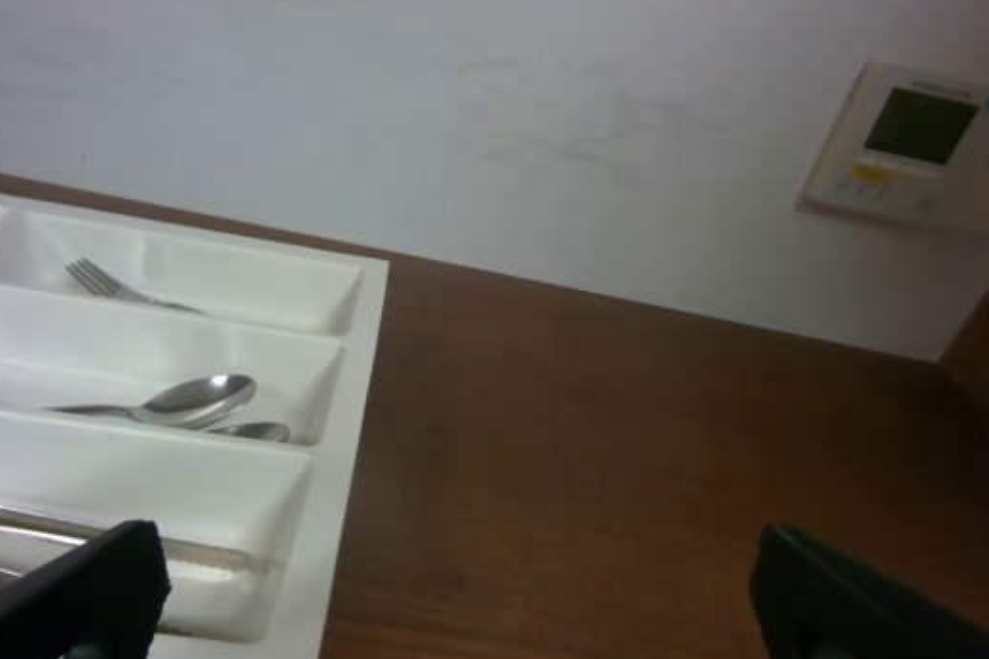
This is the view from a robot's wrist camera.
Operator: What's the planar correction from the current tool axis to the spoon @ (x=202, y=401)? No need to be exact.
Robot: 14cm left; 11cm down
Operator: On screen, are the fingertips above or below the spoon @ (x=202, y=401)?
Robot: Below
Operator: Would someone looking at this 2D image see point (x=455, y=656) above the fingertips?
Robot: No
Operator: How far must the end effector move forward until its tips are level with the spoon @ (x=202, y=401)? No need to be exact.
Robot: About 22cm
